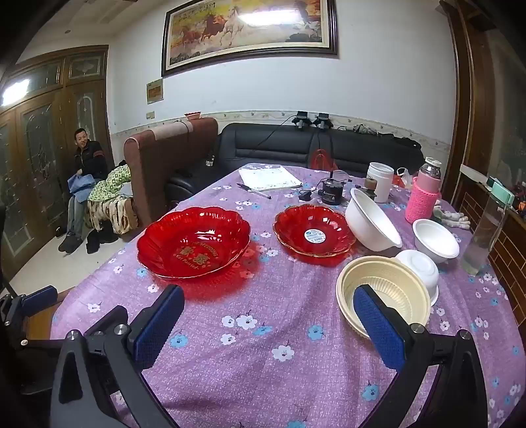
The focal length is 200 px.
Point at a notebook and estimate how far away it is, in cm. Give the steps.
Pixel: (269, 178)
Opposite edges: (242, 180), (295, 177)
Span in pixels = sqrt((295 - 242)^2 + (180 - 177)^2) = 53 px
Actual span: about 17.7 cm
Distance = focal length * actual span / span in pixels = 200 * 17.7 / 53 = 66.8 cm
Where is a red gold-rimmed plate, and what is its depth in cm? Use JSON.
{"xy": [192, 243], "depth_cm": 37.4}
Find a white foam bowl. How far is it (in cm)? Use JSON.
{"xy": [435, 241], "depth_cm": 35.2}
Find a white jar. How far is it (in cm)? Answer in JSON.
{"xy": [382, 173], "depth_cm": 49.9}
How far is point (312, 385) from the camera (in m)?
0.167
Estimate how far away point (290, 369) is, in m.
0.184
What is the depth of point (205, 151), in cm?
169.0
